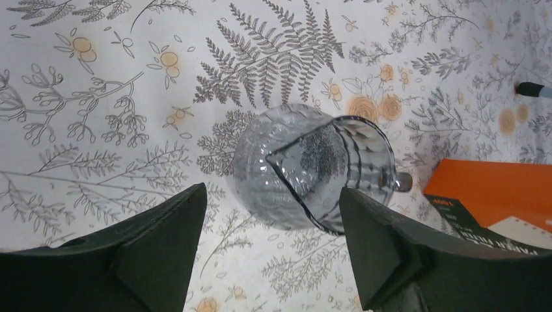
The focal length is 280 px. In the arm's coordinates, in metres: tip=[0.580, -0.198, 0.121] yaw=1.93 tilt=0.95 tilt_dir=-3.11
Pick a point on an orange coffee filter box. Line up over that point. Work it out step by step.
Orange coffee filter box: pixel (489, 196)
Going straight down, the gripper lands at: (226, 181)
Error right in the image ≈ 0.243 m
Error up in the image ≈ -0.019 m
Image right, in the arm's axes = (cos(yaw), sin(yaw)) = (cos(1.93), sin(1.93)) = (-0.352, 0.936)
Image up, in the arm's axes = (-sin(yaw), cos(yaw)) = (-0.936, -0.352)
Move = error right · image right + error up · image up = 0.243 · (-0.352, 0.936) + (-0.019) · (-0.936, -0.352) = (-0.068, 0.234) m
New position = tip + move = (0.580, -0.198) + (-0.068, 0.234) = (0.512, 0.036) m
Length of the move = √((-0.068)² + 0.234²) = 0.244 m
Lined up already (within 0.02 m)? 0.244 ≥ 0.02, so no
